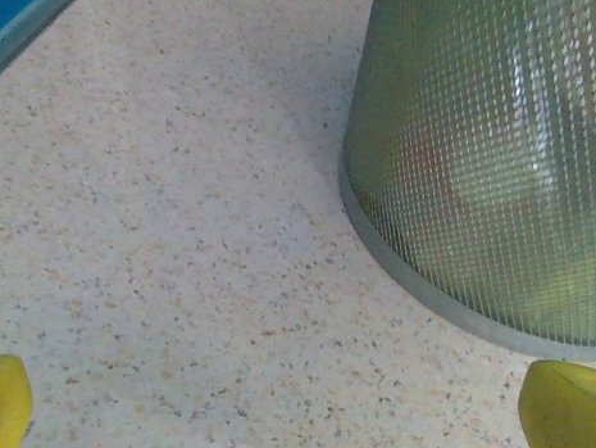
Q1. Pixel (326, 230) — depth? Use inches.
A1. 11.0 in.

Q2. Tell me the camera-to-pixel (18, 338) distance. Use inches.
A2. 8.4 in.

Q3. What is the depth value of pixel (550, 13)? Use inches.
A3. 6.0 in.

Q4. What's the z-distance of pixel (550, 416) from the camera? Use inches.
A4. 3.5 in.

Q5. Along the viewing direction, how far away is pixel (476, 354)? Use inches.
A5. 9.7 in.

